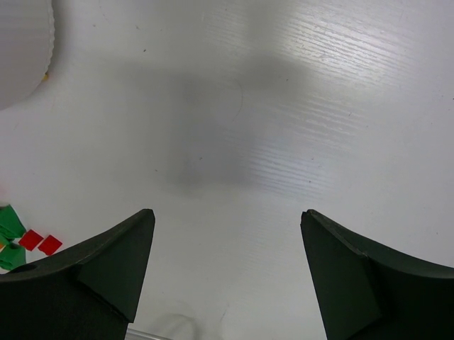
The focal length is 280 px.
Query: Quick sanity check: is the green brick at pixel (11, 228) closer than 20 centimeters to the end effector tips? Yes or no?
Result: No
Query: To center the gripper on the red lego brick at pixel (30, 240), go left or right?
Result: Left
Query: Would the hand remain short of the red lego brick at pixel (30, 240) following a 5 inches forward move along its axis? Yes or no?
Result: No
